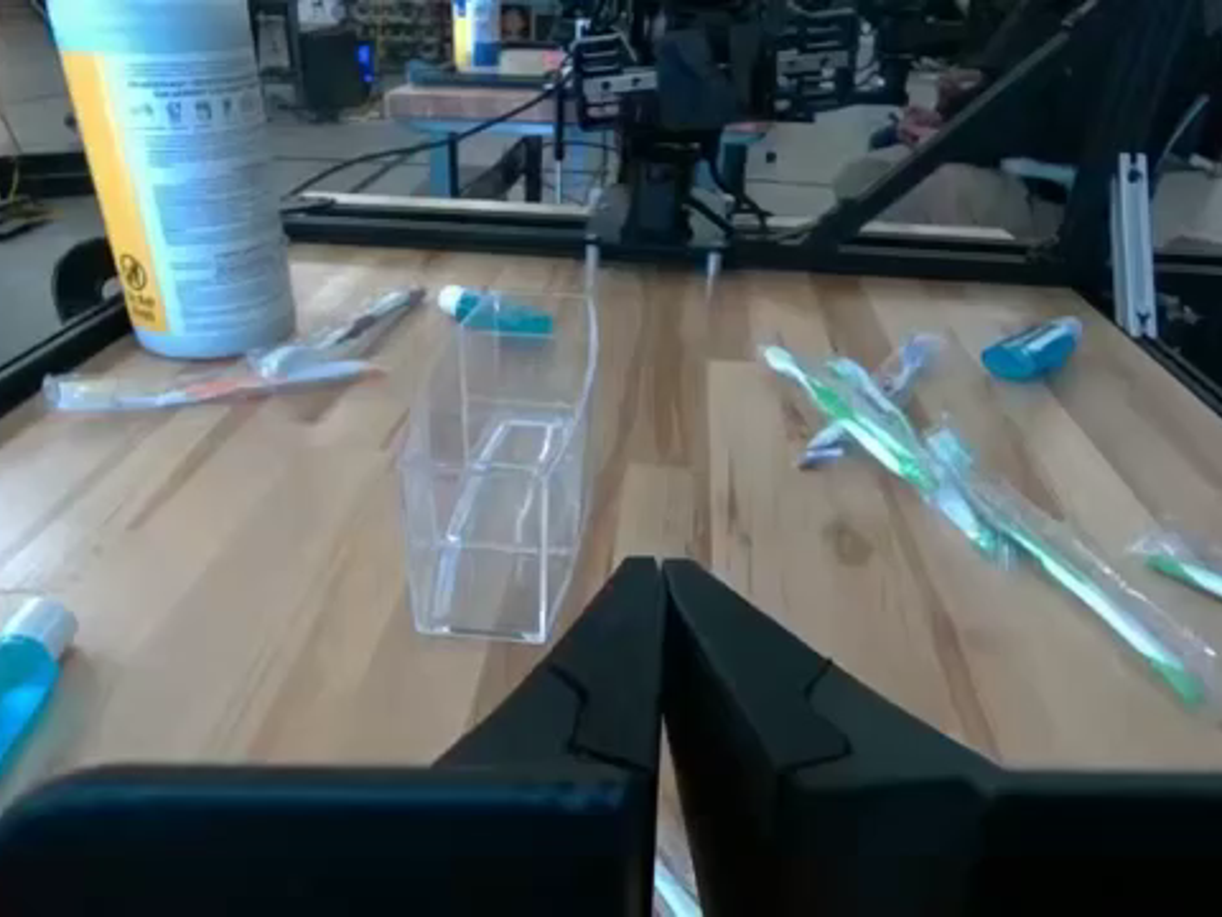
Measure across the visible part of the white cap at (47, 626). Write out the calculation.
Real size: about 2.2 cm
Endpoints: (16, 612), (71, 637)
Apparent size = sqrt((71 - 16)^2 + (637 - 612)^2) = 60 px
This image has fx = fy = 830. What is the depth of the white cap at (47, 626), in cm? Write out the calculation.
Distance from the camera = focal length * real size / apparent size = 830 * 2.2 / 60 = 30.4 cm
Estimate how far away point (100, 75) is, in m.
0.459
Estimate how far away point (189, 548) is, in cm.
37.9
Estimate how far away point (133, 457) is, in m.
0.447
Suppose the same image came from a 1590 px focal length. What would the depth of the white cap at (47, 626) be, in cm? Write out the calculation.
Distance from the camera = focal length * real size / apparent size = 1590 * 2.2 / 60 = 58.3 cm
